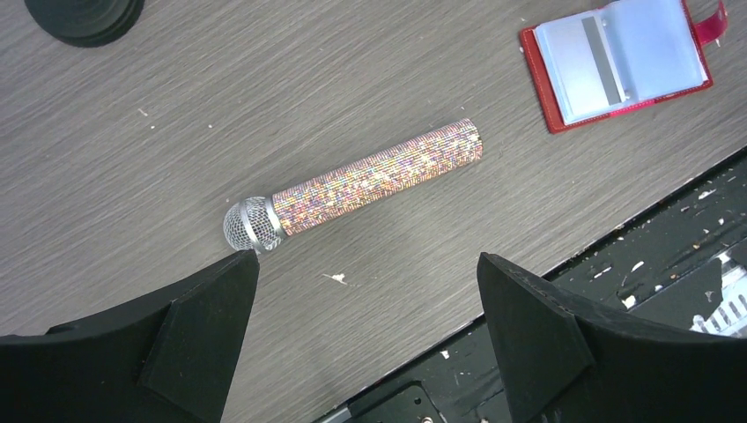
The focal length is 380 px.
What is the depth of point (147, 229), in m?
0.358
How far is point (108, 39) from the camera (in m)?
0.361
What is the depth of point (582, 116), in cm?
35.1
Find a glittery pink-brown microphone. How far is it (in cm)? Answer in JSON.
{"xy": [262, 219], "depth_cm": 31.1}
